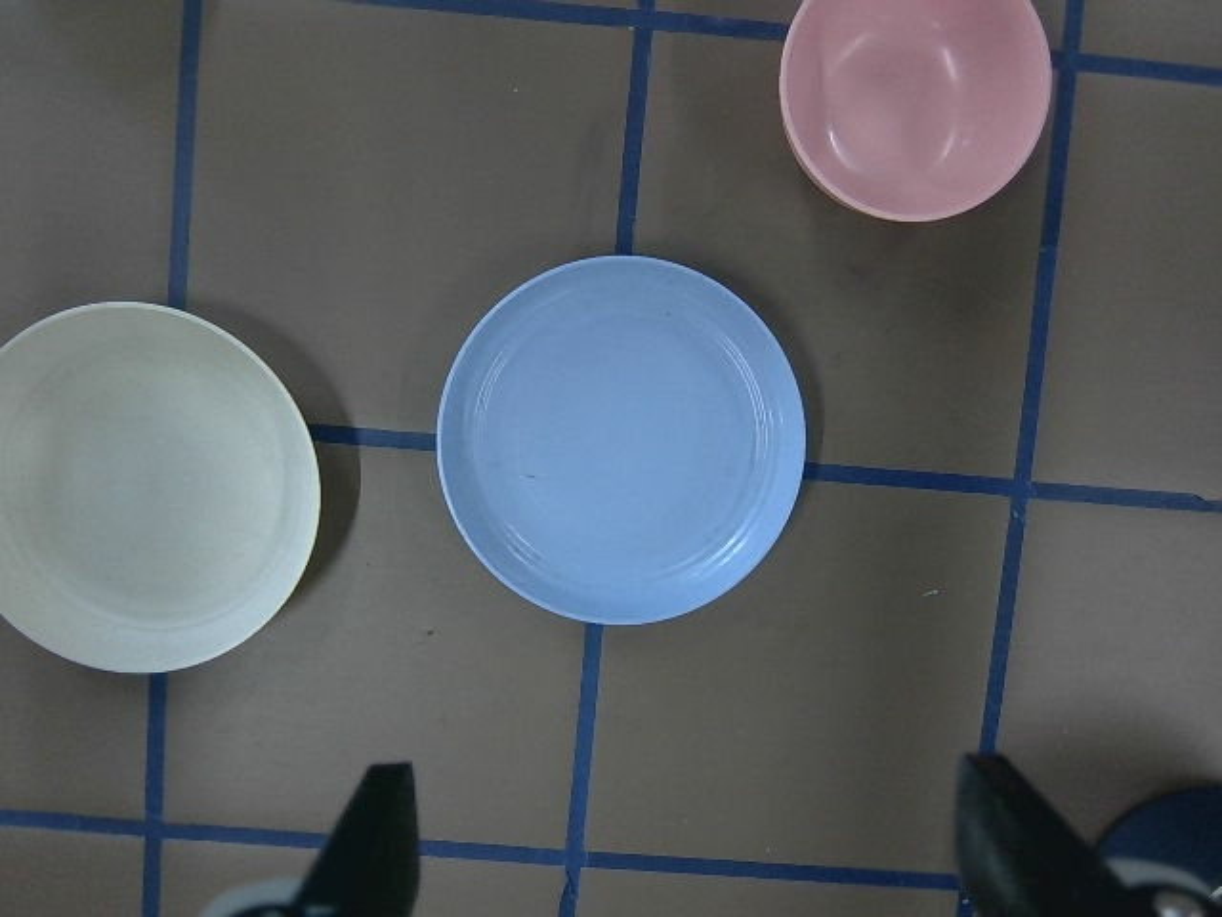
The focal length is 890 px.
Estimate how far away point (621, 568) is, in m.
0.508
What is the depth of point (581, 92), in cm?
49.0
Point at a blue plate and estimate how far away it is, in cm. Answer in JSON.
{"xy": [623, 436], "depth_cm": 50.3}
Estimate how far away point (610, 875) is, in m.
0.529
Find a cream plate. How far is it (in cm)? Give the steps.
Position in the image: (146, 488)
Edge pixels: (160, 306), (160, 673)
Size in the image = 673 - 306 = 367 px
Physical size ≈ 20.1 cm
Distance from the camera = focal length * physical size / size in the image = 890 * 20.1 / 367 = 48.7 cm
